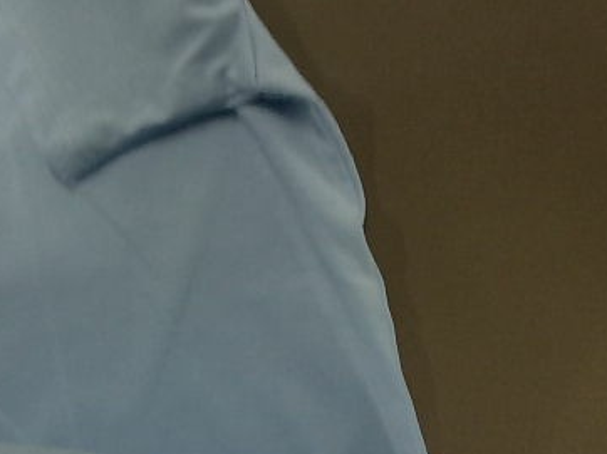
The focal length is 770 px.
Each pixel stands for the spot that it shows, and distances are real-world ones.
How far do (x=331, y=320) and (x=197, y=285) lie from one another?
0.057 m

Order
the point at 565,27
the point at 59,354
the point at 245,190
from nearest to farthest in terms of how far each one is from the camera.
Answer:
the point at 565,27 < the point at 245,190 < the point at 59,354

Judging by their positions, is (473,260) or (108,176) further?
(108,176)

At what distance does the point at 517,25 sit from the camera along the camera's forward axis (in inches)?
11.23

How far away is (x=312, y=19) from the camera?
11.73 inches

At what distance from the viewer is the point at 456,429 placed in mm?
306

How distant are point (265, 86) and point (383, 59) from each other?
4.7cm

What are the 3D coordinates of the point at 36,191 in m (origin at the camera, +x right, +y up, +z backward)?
(-0.113, 0.015, -0.323)

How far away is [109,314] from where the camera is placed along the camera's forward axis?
32.5cm

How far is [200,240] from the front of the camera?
31.6 cm

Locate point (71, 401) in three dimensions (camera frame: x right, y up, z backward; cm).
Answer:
(-10.0, -7.5, -33.3)

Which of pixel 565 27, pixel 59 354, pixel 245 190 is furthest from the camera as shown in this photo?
pixel 59 354

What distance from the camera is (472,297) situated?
299 millimetres

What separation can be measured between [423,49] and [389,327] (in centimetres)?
10.7

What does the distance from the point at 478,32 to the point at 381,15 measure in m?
0.037

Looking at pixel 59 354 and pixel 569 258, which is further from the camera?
pixel 59 354

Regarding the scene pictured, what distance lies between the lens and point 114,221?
0.320 m

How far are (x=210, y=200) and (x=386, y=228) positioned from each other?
0.235 feet

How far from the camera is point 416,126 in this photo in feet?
0.970

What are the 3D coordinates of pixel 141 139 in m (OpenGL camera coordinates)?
(-0.067, 0.036, -0.315)

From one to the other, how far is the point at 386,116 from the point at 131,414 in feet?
0.537

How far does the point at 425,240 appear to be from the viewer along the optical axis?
30.0 cm

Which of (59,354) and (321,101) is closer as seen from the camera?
(321,101)
